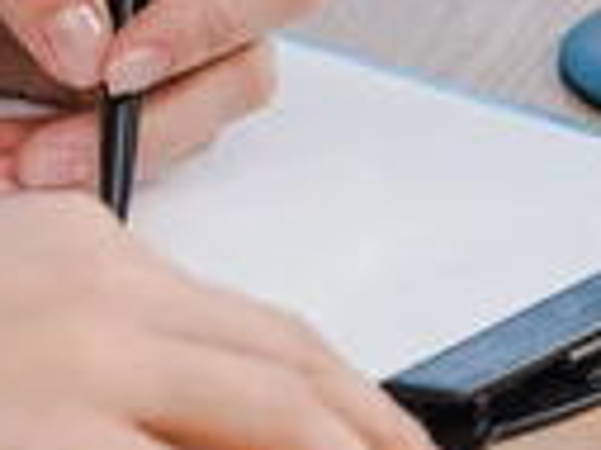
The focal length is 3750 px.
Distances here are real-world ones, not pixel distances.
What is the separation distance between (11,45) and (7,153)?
77 millimetres

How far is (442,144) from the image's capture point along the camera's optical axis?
3.58 feet

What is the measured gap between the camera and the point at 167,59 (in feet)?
3.48

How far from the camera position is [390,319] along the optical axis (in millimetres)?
977

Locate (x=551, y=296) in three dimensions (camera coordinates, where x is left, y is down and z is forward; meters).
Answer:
(-0.07, 0.02, 0.99)

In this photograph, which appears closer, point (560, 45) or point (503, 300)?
point (503, 300)

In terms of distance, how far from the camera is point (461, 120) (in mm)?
1112

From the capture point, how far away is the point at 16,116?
110cm

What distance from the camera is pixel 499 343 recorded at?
961 millimetres

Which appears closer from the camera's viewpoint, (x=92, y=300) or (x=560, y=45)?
(x=92, y=300)

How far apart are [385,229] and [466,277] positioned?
0.04 meters

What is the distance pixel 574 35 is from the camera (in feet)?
3.95

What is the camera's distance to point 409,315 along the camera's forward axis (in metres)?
0.98

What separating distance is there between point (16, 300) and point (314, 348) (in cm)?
7

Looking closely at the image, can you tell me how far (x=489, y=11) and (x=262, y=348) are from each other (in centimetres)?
36

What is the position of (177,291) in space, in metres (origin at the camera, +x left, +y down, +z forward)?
(0.03, 0.02, 0.90)

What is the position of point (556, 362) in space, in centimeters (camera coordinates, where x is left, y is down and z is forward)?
(-7, 4, 96)

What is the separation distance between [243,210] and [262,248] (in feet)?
0.10

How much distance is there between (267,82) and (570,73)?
0.13 metres

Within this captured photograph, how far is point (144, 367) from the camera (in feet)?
2.87
